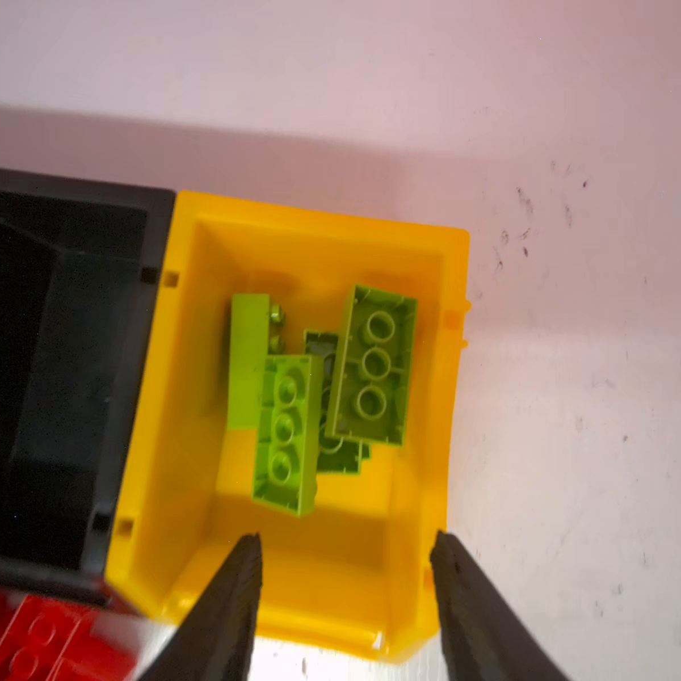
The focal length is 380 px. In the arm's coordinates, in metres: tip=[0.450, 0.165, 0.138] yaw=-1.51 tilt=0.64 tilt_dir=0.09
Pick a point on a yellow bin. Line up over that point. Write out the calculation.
Yellow bin: at (347, 585)
Spot straight below the gripper: (355, 476)
Gap right in the image ≈ -0.004 m
Gap up in the image ≈ -0.047 m
Image right, in the arm's axes = (cos(yaw), sin(yaw)) = (cos(-1.51), sin(-1.51)) = (0.061, -0.998)
Image up, in the arm's axes = (-sin(yaw), cos(yaw)) = (0.998, 0.061)
Move = gap right · image right + gap up · image up = -0.004 · (0.061, -0.998) + (-0.047) · (0.998, 0.061) = (-0.047, 0.001) m
New position = tip + move = (0.450, 0.165) + (-0.047, 0.001) = (0.403, 0.166) m
Length of the move = √((-0.047)² + 0.001²) = 0.047 m
Lined up already (within 0.02 m)? 0.047 ≥ 0.02, so no
